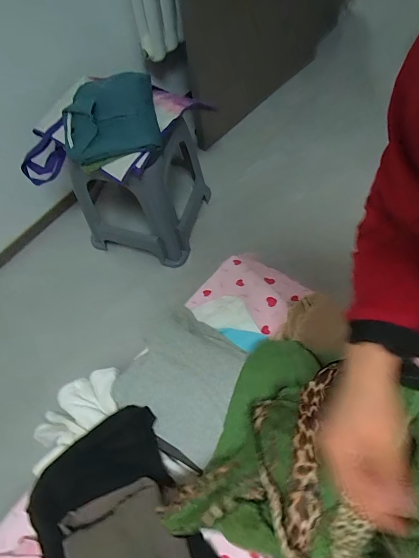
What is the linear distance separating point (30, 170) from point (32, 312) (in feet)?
1.824

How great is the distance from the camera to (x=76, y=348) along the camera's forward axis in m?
1.369

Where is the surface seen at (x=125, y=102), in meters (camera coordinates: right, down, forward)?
(-0.213, -0.444, 0.905)

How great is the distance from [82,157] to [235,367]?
70.9 centimetres

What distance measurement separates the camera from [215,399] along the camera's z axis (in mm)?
584

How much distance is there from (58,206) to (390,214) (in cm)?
128.6

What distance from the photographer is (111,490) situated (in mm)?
563

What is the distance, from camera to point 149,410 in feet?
1.963

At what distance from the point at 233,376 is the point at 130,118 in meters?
0.707

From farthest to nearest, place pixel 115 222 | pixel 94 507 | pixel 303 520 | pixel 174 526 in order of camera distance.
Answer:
pixel 115 222, pixel 94 507, pixel 174 526, pixel 303 520

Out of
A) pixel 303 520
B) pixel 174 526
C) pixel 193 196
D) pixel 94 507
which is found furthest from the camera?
pixel 193 196

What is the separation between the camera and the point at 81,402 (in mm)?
671

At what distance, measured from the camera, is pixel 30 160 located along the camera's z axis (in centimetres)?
98.4

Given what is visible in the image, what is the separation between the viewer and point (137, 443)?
1.923ft

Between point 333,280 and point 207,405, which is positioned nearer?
point 207,405

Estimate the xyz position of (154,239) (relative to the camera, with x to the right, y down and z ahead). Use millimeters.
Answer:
(-186, -133, 1215)

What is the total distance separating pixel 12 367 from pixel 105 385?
0.794 m

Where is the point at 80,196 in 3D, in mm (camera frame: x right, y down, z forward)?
(-410, -262, 1138)

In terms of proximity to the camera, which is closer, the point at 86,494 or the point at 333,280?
the point at 86,494

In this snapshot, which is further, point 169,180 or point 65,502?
point 169,180

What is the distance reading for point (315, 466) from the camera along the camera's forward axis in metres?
0.383

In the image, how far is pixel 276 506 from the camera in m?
0.393

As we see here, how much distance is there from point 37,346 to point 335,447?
4.085 ft
